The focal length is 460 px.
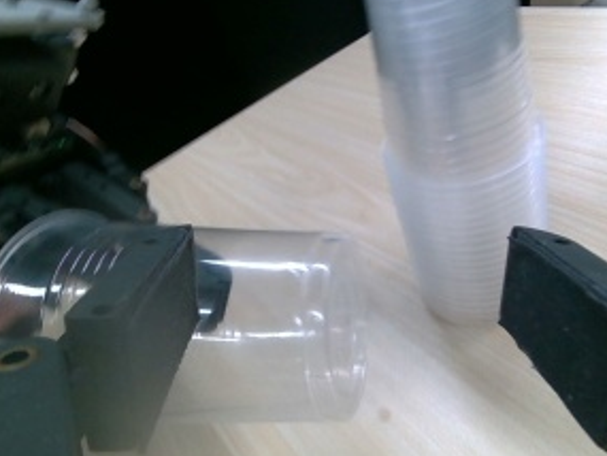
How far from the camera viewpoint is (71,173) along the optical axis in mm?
192

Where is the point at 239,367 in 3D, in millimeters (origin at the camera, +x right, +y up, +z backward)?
(-18, -39, -131)

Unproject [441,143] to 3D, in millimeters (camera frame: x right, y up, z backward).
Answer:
(54, 33, -178)

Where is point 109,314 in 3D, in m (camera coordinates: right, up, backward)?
(-0.027, -0.012, -0.066)

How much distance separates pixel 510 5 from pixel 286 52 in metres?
0.812

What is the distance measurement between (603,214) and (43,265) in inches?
11.09

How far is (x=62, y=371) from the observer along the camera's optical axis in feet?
0.196

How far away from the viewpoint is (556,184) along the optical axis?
0.296 meters

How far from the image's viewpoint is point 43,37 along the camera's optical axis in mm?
178

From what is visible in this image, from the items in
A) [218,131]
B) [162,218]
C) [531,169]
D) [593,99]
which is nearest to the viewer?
[531,169]

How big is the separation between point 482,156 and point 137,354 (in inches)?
6.03

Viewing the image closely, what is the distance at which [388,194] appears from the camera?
1.135ft

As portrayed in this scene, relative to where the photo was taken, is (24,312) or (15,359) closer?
(15,359)

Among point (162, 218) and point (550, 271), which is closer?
point (550, 271)

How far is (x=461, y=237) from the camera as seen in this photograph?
20.3 cm

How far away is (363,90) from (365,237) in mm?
240

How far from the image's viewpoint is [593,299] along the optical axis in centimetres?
7.4

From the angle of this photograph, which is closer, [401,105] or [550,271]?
[550,271]

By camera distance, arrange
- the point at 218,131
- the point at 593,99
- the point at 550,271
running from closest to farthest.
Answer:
the point at 550,271, the point at 593,99, the point at 218,131

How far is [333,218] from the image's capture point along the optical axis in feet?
1.141

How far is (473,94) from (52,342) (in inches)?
6.20

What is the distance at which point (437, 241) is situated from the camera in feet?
0.693

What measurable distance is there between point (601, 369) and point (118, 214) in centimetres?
17.1
